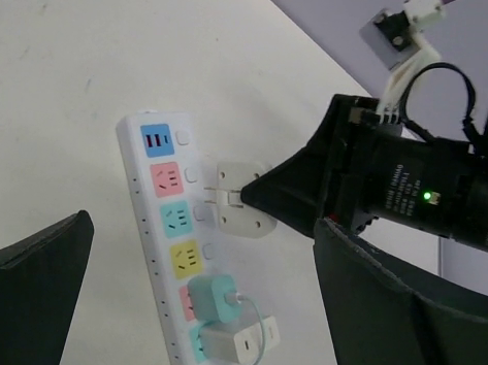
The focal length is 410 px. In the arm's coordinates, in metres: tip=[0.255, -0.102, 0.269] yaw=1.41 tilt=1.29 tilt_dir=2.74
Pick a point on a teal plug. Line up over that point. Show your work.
Teal plug: at (208, 289)
Where the gripper would land: (18, 270)
Error right in the image ≈ 0.152 m
Error up in the image ≈ -0.011 m
Image right, in the arm's axes = (cos(yaw), sin(yaw)) = (cos(1.41), sin(1.41)) = (0.160, 0.987)
Image up, in the arm's axes = (-sin(yaw), cos(yaw)) = (-0.987, 0.160)
Move = error right × image right + error up × image up = 0.152 × (0.160, 0.987) + (-0.011) × (-0.987, 0.160) = (0.035, 0.148) m
Goal = tip + move = (0.255, -0.102) + (0.035, 0.148) = (0.290, 0.046) m
Length of the move = √(0.035² + 0.148²) = 0.152 m
Lined up before moving (within 0.02 m)? 0.152 ≥ 0.02, so no
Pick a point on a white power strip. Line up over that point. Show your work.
White power strip: at (179, 231)
Where the gripper would land: (18, 270)
Error right in the image ≈ 0.138 m
Error up in the image ≈ 0.047 m
Image right, in the arm's axes = (cos(yaw), sin(yaw)) = (cos(1.41), sin(1.41)) = (0.160, 0.987)
Image up, in the arm's axes = (-sin(yaw), cos(yaw)) = (-0.987, 0.160)
Move = error right × image right + error up × image up = 0.138 × (0.160, 0.987) + 0.047 × (-0.987, 0.160) = (-0.024, 0.144) m
Goal = tip + move = (0.255, -0.102) + (-0.024, 0.144) = (0.231, 0.042) m
Length of the move = √((-0.024)² + 0.144²) = 0.146 m
Lined up before moving (within 0.02 m)? 0.146 ≥ 0.02, so no
